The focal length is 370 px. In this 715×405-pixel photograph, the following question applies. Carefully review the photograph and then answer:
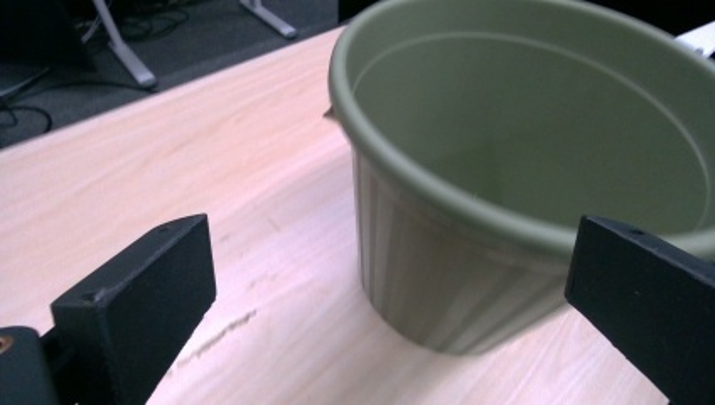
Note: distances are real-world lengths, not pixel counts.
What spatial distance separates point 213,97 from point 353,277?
0.315 m

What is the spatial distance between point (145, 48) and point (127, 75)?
0.209m

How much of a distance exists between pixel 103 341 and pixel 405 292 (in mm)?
190

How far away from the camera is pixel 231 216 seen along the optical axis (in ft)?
1.184

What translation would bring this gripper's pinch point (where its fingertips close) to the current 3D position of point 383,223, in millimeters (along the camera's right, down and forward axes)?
(4, 5, 77)

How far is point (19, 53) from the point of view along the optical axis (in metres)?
1.466

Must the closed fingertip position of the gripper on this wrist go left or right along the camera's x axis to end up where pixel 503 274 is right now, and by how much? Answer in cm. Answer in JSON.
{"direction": "right", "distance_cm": 5.3}

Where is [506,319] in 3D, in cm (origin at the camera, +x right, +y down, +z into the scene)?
(8.3, 6.5, 20.1)

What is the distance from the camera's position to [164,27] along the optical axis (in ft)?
6.047

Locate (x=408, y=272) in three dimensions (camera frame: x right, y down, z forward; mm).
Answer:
(29, 39, 202)

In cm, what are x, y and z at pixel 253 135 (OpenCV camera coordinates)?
(-12.2, -7.9, 43.6)

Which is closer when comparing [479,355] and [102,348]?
[102,348]

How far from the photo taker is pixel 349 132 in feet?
0.515

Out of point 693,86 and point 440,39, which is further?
point 440,39

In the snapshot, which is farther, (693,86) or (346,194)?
(346,194)

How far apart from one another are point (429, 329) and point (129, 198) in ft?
1.041

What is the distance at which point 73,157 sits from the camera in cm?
39.9

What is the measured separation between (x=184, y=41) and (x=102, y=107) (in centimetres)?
53.9

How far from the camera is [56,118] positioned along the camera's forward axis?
55.72 inches

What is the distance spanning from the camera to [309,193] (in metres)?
0.385

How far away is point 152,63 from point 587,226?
1952 mm

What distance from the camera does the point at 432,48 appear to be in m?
0.266

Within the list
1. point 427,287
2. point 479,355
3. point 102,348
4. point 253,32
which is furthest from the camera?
point 253,32

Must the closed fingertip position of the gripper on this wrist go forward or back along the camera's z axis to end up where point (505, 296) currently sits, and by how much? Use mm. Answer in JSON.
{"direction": "forward", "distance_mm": 61}

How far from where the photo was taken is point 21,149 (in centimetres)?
40.2

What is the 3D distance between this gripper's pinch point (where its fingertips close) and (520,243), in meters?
0.049

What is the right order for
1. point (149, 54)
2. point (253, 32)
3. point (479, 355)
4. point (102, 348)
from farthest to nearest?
point (253, 32) > point (149, 54) > point (479, 355) > point (102, 348)
